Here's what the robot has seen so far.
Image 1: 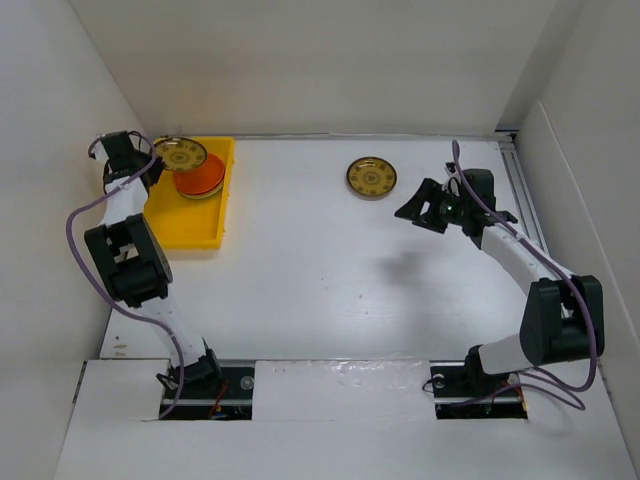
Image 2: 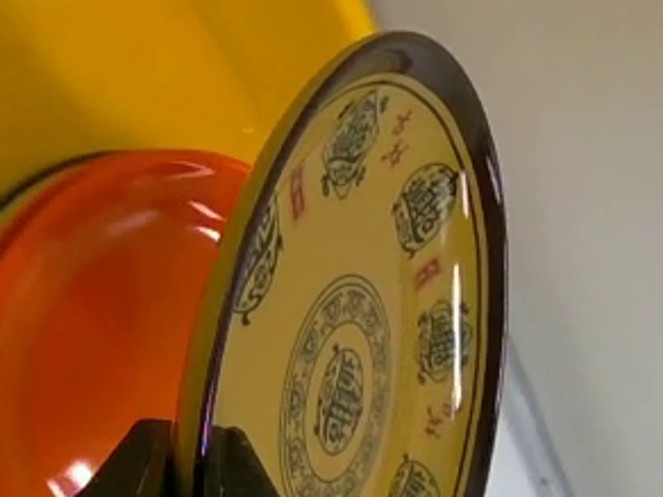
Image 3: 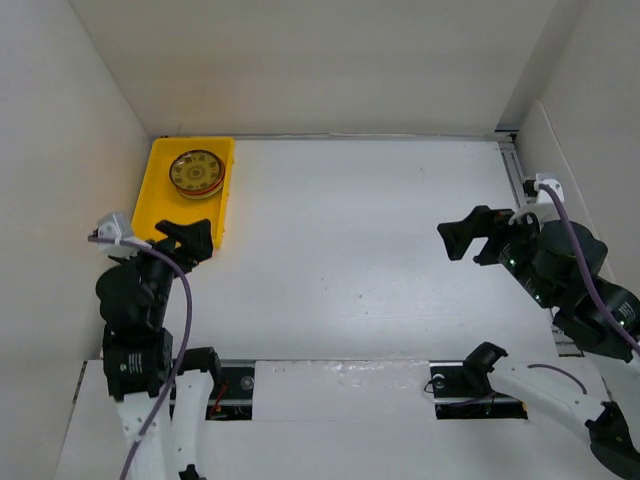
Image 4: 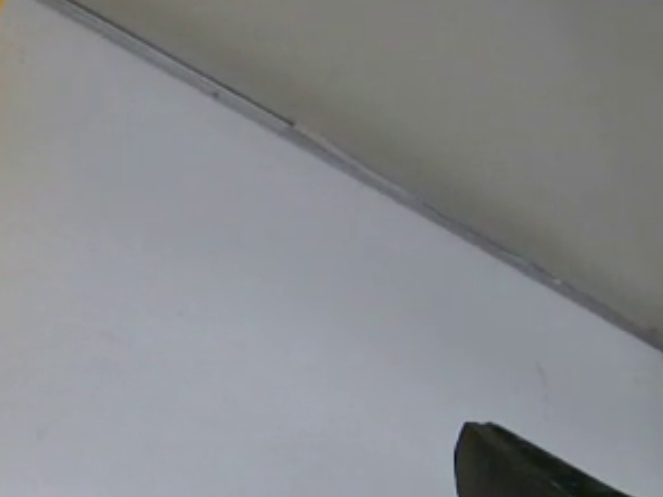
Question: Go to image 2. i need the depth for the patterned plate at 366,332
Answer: 7.9 in

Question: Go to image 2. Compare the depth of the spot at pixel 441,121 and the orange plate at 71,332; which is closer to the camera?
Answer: the spot at pixel 441,121

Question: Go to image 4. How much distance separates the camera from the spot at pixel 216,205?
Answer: 27.0 in

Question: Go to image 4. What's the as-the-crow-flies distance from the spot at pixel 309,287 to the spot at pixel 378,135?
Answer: 8.0 in

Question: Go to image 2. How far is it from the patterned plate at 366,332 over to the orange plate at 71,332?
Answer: 3.6 in

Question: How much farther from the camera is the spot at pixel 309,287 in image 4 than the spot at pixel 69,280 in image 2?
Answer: 18.2 in

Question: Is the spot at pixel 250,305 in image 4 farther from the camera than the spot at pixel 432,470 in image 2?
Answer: yes

